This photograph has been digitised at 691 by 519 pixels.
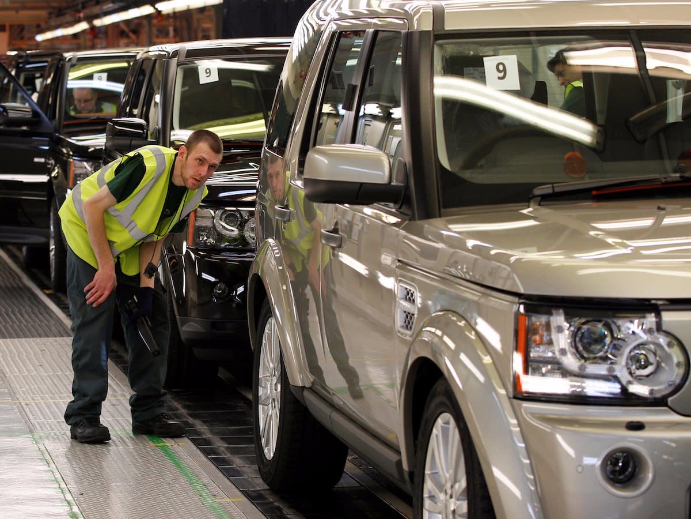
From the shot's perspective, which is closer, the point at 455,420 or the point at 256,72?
the point at 455,420

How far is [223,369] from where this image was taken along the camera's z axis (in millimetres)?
8750

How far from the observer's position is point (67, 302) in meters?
11.2

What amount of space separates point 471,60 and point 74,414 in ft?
11.0

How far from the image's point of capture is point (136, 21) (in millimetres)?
44500

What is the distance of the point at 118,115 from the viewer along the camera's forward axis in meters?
10.2

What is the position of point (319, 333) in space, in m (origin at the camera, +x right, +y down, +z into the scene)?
(-0.10, 0.29, 4.81)

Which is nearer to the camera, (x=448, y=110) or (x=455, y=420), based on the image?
(x=455, y=420)

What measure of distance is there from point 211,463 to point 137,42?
136 feet

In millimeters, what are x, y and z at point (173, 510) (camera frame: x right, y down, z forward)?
(-736, 1073, 5281)

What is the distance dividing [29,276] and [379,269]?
971cm

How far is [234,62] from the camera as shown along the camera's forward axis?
8633 mm

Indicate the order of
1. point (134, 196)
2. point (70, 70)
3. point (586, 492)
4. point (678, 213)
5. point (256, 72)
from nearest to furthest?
point (586, 492) → point (678, 213) → point (134, 196) → point (256, 72) → point (70, 70)

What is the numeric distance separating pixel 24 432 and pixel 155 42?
37107 millimetres

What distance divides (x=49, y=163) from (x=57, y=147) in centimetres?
30

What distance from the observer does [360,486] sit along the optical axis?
5.86m

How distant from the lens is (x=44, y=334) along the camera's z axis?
31.6 ft

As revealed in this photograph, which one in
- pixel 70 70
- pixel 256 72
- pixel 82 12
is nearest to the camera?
pixel 256 72

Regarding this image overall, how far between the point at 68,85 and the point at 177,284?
6050 mm

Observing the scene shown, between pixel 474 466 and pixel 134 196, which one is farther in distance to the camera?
pixel 134 196

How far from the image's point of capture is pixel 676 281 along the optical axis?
294 cm

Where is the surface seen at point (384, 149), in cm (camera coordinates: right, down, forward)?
(13, -38, 427)

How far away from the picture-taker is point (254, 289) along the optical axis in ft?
19.3
